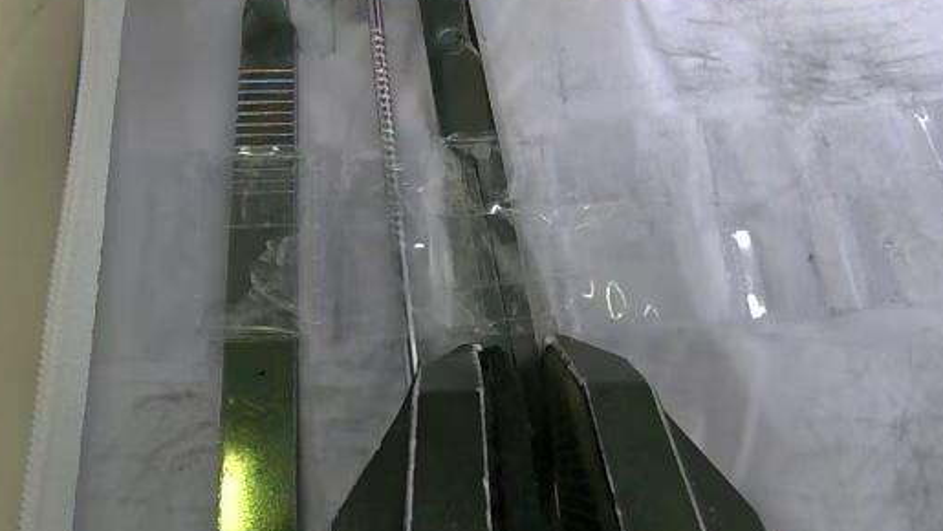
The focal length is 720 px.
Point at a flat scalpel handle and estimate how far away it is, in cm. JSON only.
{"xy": [255, 325], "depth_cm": 10.7}
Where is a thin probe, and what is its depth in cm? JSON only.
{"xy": [390, 162], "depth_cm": 11.5}
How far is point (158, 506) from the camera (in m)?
0.100
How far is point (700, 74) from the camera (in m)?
0.120
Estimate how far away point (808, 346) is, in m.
0.106
